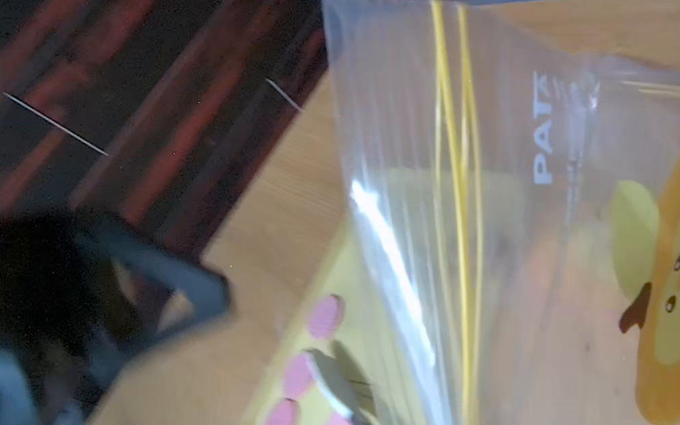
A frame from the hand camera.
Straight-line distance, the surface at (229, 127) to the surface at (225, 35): 124 millimeters.
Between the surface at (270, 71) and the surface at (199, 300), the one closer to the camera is the surface at (199, 300).
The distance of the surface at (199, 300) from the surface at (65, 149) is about 579 millimeters.
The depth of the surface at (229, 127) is 779 millimeters.
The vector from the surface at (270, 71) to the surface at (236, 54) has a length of 53 millimeters.
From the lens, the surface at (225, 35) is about 746 millimeters away.
